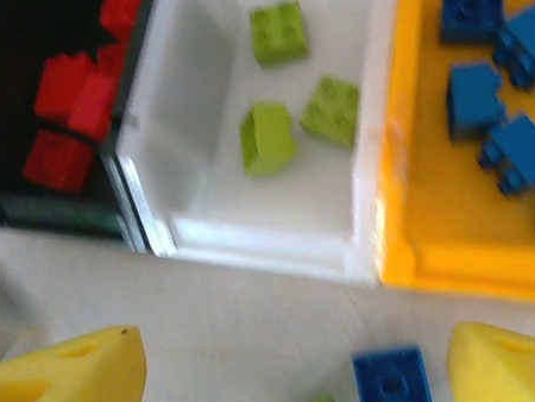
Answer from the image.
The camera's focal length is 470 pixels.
(1) If this photo were cropped to just its left half, would most of the small blue plastic lego brick at (391, 379) survive the crop?
Solution: no
(2) Suppose a fan blew on the small blue plastic lego brick at (391, 379) from the side that faces the centre of the picture. Which way would it get pushed, left or right?
Solution: right
